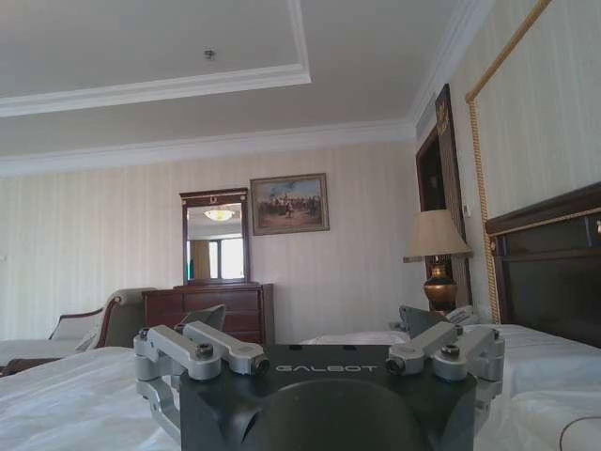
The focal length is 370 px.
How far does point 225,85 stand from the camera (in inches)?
119.46

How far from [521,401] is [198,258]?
11.278 feet

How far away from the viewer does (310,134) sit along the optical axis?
394.5 cm

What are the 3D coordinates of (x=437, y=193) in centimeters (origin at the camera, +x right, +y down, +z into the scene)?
(136.9, -34.6, 356.8)

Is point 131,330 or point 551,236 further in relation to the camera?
point 131,330

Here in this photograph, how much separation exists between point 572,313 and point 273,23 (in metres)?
2.320

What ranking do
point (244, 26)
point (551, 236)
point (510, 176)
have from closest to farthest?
point (551, 236)
point (510, 176)
point (244, 26)

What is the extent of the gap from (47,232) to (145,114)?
6.493 ft

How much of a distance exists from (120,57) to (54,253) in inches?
99.81

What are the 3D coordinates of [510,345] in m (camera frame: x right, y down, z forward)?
(0.738, 0.402, 1.259)

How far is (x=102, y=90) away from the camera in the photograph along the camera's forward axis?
122.50 inches

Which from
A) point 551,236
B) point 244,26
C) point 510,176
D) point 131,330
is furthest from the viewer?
point 131,330

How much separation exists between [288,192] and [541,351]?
2.980m

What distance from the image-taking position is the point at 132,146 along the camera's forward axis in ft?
13.473

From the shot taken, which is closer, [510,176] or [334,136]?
[510,176]

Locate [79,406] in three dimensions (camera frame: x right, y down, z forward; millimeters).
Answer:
(-613, 503, 1033)

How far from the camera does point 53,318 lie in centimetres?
403.6

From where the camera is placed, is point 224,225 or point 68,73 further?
point 224,225

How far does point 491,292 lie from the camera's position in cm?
208.6

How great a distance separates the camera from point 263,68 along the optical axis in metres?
2.956

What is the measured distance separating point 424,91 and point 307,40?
1.258 metres

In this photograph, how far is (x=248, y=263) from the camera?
3832mm

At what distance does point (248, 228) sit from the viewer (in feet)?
12.733
